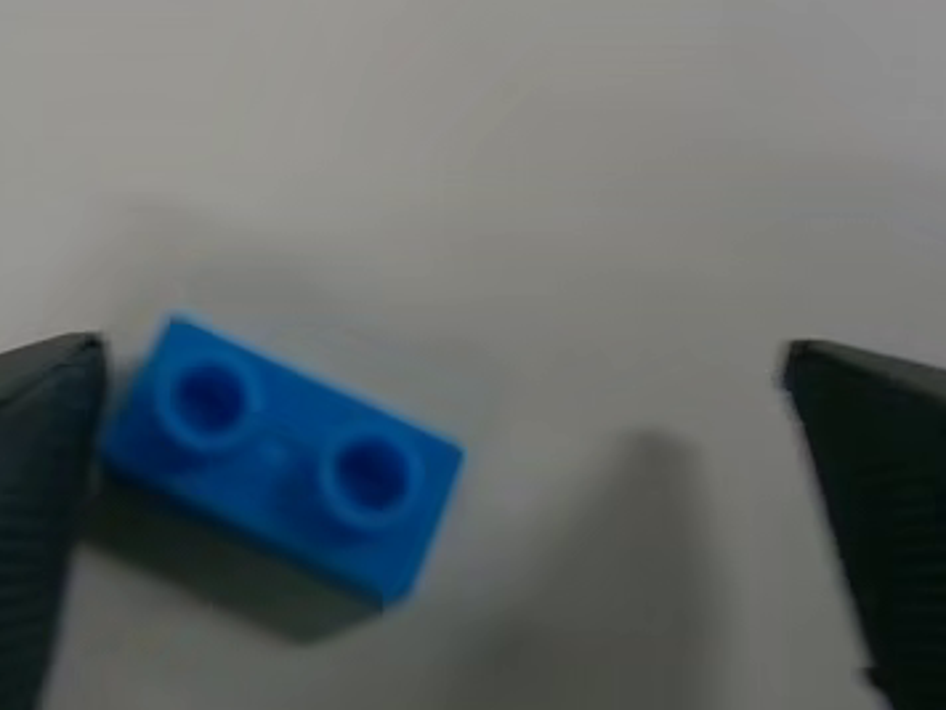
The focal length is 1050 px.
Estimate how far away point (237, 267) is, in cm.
11.1
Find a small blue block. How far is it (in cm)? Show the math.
Position in the image: (232, 434)
Edge pixels: (130, 386), (433, 533)
Size in pixels = sqrt((433 - 130)^2 + (533 - 386)^2) = 337 px
Physical size: about 3.1 cm
Distance = focal length * physical size / size in pixels = 1050 * 3.1 / 337 = 9.7 cm
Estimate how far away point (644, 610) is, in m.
0.10
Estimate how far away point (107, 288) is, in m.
0.11
